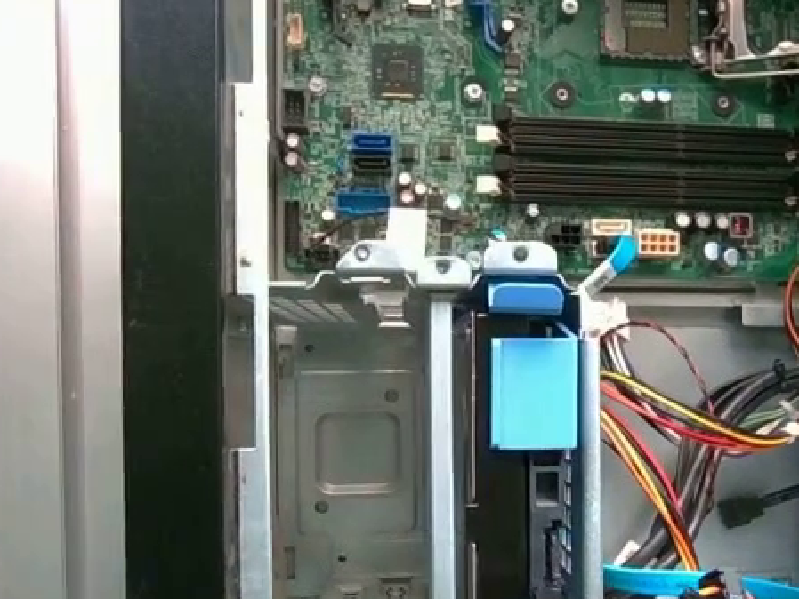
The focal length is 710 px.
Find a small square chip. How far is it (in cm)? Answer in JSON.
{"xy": [399, 64], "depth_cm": 29.6}
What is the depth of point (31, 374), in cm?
29.7
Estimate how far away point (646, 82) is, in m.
0.312
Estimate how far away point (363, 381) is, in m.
0.310
